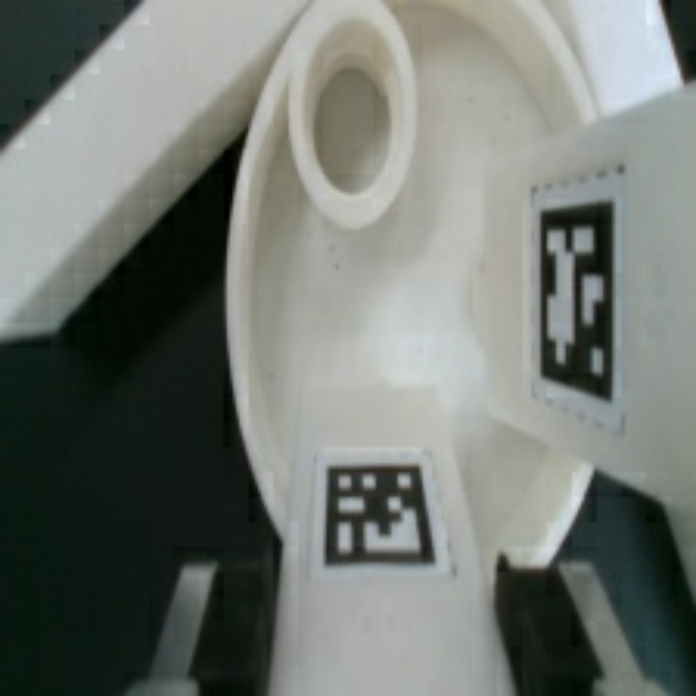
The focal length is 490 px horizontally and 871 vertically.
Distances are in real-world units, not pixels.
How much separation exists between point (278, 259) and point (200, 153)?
0.090 feet

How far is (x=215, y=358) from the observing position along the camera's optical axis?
0.16 m

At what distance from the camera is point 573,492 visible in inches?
5.02

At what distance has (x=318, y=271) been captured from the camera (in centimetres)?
14.5

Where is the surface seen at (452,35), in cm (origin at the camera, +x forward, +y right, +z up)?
(14.1, 2.8, 4.9)

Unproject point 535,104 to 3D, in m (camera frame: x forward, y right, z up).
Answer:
(0.140, 0.052, 0.038)

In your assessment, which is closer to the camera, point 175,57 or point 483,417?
point 175,57

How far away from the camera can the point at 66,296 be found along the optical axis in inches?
5.51

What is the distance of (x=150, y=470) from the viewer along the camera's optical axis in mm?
157

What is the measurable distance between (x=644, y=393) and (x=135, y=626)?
0.15m

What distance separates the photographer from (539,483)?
13.9 cm

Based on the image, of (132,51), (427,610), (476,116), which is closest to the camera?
(427,610)

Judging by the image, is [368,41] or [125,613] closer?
[368,41]

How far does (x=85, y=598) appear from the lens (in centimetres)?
15.8

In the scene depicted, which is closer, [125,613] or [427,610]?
[427,610]

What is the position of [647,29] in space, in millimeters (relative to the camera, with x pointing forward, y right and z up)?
(123, 74, 44)

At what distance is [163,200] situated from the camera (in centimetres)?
14.4

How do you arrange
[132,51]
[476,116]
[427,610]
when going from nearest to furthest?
1. [427,610]
2. [132,51]
3. [476,116]

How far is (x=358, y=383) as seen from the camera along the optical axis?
0.14 metres

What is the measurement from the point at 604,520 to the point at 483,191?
74 mm

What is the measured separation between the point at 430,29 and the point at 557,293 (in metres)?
0.06

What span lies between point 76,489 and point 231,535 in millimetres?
50

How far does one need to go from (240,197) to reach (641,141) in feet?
0.28
